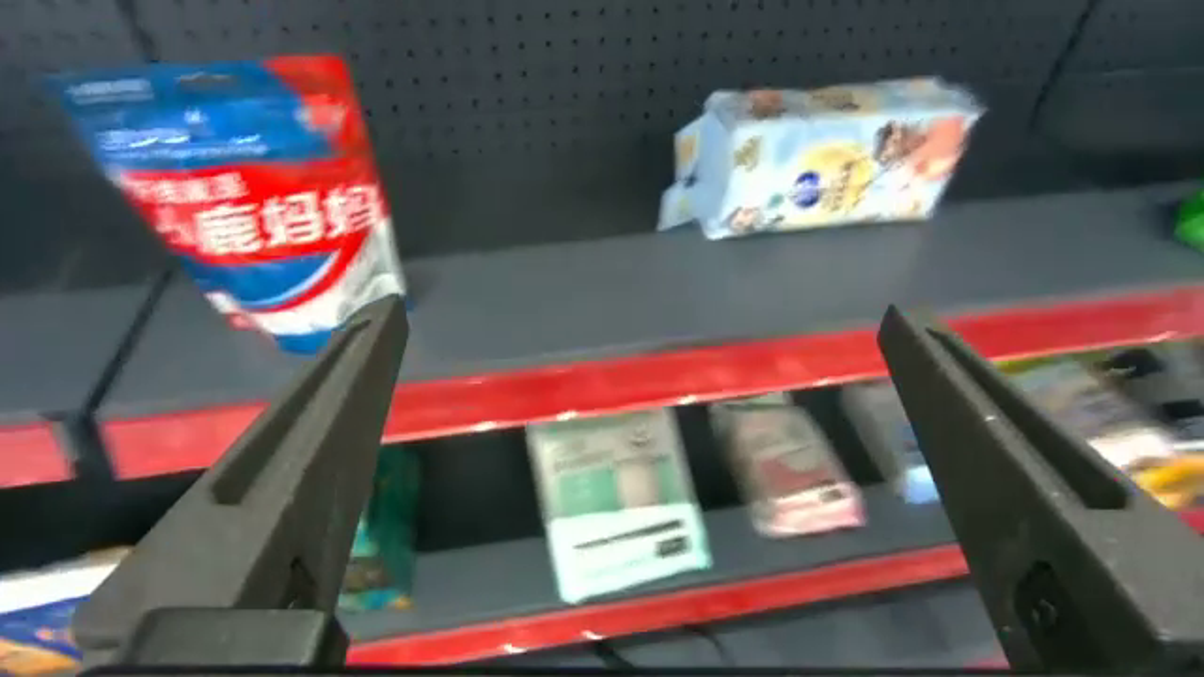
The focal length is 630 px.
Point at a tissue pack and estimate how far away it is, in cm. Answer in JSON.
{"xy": [826, 155], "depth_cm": 47.9}
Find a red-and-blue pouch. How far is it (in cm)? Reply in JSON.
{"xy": [247, 198], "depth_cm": 35.8}
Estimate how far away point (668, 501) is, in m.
0.736
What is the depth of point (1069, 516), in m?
0.080
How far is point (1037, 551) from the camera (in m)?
0.085
